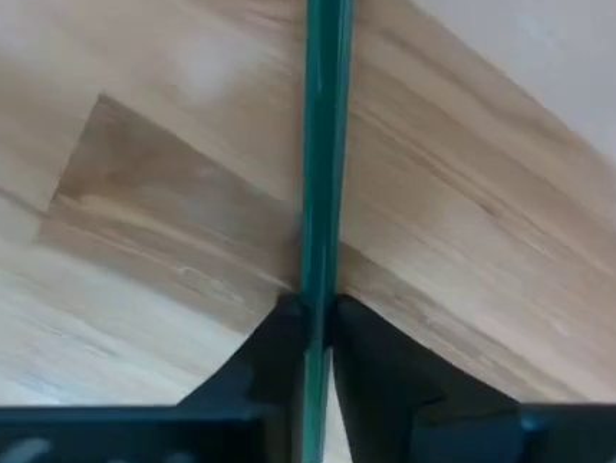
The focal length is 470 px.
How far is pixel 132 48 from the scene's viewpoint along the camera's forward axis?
0.086m

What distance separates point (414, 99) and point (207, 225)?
49mm

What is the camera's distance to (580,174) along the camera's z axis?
0.095 metres

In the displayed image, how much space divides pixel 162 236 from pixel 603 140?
91 mm

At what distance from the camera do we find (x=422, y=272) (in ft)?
0.344

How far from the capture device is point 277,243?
0.103 metres

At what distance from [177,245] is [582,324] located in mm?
94

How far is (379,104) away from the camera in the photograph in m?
0.089

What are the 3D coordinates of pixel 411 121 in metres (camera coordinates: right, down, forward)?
(0.020, -0.021, 0.091)

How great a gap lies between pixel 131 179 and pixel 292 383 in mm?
57

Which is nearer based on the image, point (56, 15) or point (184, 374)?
point (56, 15)

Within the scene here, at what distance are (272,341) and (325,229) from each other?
0.030 m

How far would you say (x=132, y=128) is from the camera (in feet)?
0.302

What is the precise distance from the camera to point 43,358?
119mm

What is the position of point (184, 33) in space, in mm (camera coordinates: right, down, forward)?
(-23, -37, 84)

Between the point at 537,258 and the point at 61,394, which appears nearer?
the point at 537,258

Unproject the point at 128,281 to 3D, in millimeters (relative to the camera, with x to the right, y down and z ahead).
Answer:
(-43, 12, 108)

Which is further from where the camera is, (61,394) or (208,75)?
(61,394)

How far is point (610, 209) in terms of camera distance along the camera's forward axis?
9.8cm

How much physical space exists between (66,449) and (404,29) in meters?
0.080

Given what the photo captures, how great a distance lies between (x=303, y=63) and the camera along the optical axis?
0.086m
